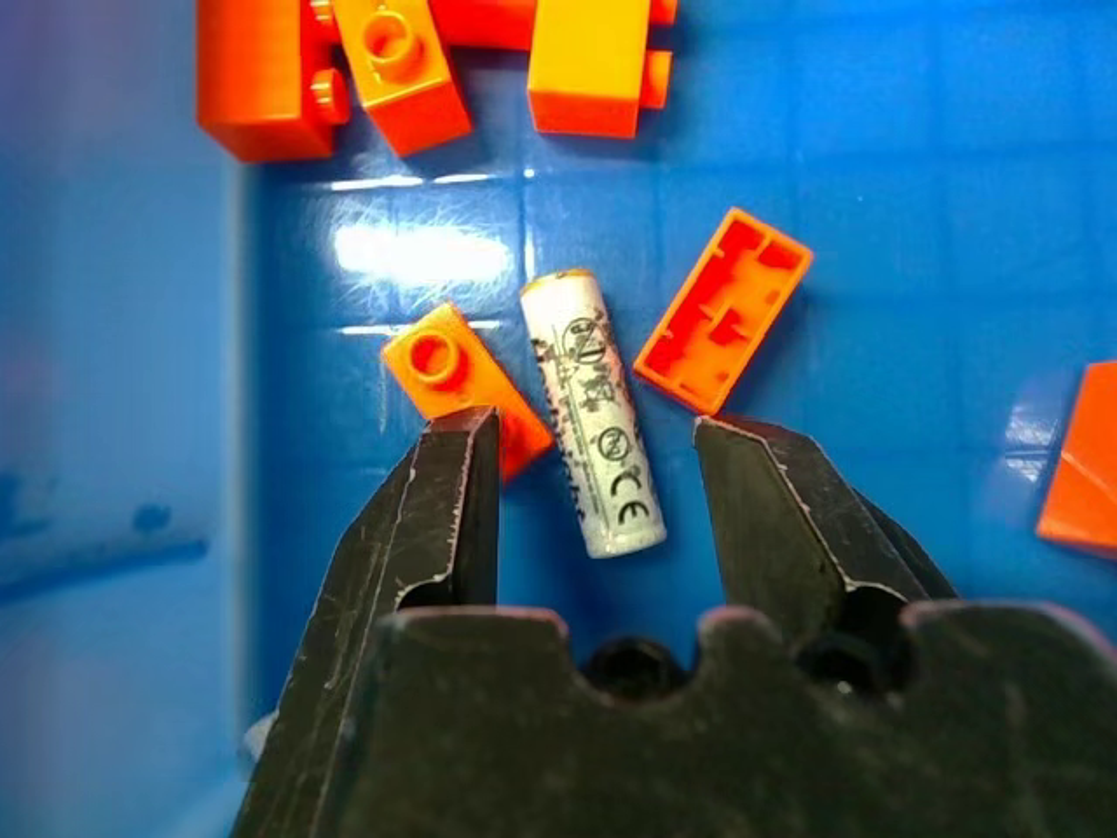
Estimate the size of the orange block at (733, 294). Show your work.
Real size ≈ 3.2 cm
Edges: (670, 395), (774, 230)
Size in the image = √((774 - 670)² + (395 - 230)²) = 195 px
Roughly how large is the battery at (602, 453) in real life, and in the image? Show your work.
Real size ≈ 4.8 cm
Edges: (554, 275), (630, 553)
Size in the image = √((630 - 554)² + (553 - 275)²) = 288 px
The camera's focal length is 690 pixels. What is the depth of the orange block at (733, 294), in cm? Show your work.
Depth = focal length · real size / size in the image = 690 · 3.2 / 195 = 11.3 cm
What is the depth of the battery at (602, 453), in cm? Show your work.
Depth = focal length · real size / size in the image = 690 · 4.8 / 288 = 11.5 cm
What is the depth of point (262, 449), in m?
0.13
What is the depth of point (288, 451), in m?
0.13
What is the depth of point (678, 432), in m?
0.12
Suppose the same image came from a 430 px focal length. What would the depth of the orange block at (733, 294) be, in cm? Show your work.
Depth = focal length · real size / size in the image = 430 · 3.2 / 195 = 7.1 cm
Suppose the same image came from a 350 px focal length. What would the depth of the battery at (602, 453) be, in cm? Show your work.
Depth = focal length · real size / size in the image = 350 · 4.8 / 288 = 5.8 cm
